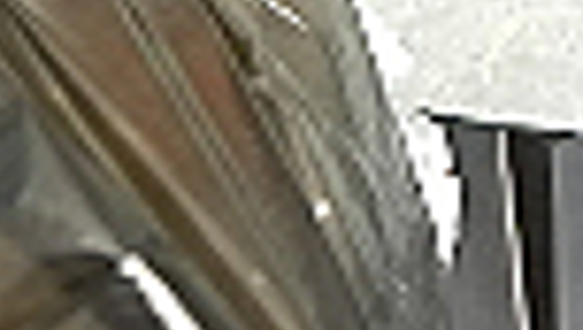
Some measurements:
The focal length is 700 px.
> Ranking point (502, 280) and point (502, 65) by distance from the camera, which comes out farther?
point (502, 65)
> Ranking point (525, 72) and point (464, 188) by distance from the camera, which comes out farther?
point (525, 72)
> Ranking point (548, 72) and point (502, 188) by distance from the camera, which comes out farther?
point (548, 72)
